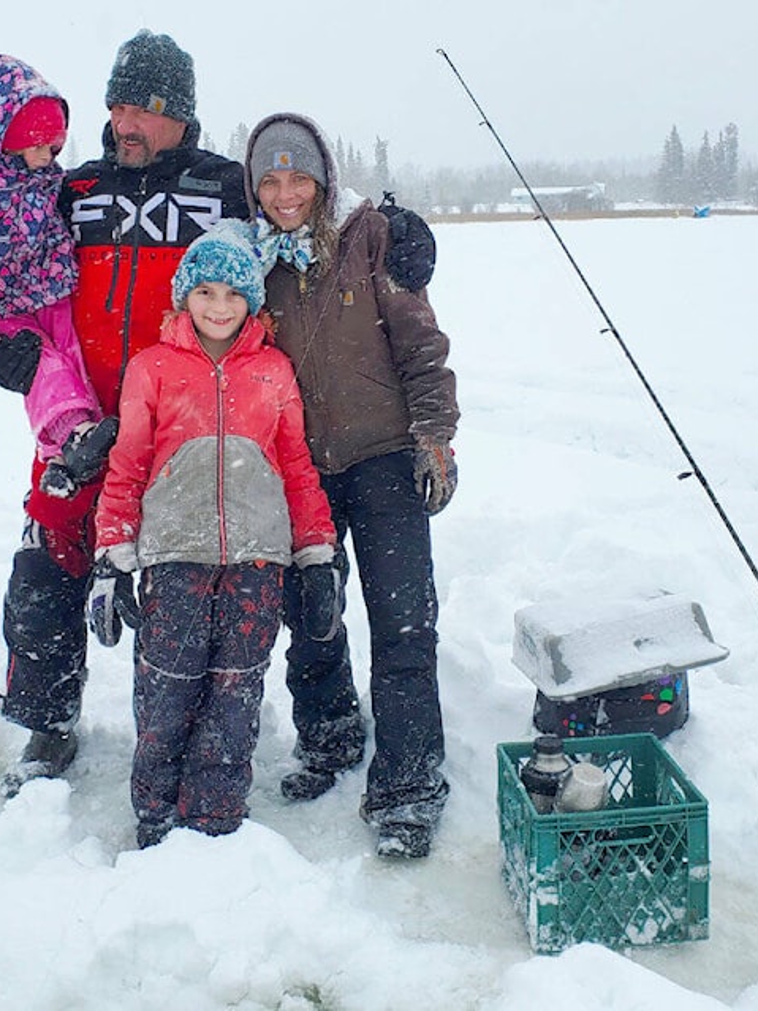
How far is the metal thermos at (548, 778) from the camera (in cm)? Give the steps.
Edge pixels: (562, 739), (533, 804)
Actual span across the line of sight ≈ 20.2 cm
Span in the image = √((562 − 533)² + (804 − 739)²) = 71 px
Focal length ≈ 1030 px
Depth = focal length × actual span ÷ span in the image = 1030 × 20.2 ÷ 71 = 293.0 cm
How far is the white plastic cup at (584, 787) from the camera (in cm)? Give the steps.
Edge pixels: (554, 799), (607, 799)
Actual span across the line of sight ≈ 14.6 cm
Span in the image = 607 − 554 = 53 px
Depth = focal length × actual span ÷ span in the image = 1030 × 14.6 ÷ 53 = 283.7 cm
